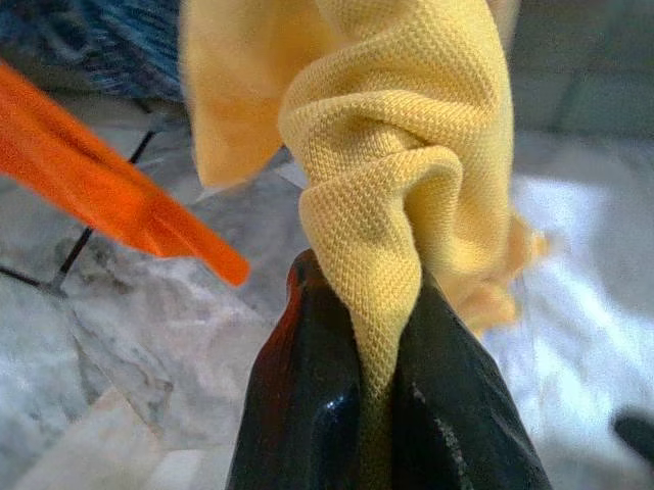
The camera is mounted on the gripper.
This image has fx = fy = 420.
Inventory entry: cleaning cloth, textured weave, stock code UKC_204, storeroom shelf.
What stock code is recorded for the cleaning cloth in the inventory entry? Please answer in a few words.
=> UKC_204
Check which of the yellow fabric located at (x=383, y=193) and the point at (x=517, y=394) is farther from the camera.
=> The point at (x=517, y=394)
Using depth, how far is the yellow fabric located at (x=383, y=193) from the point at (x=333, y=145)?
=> Around 1.4 cm
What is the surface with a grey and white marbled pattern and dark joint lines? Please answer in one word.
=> Floor
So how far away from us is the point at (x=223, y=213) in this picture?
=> Around 97.4 cm
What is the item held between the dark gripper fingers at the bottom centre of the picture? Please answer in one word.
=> Cloth
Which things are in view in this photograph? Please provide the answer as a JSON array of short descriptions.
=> ["yellow textured cloth", "dark gripper fingers", "orange tapered object", "blue mottled material", "marbled tiled surface"]
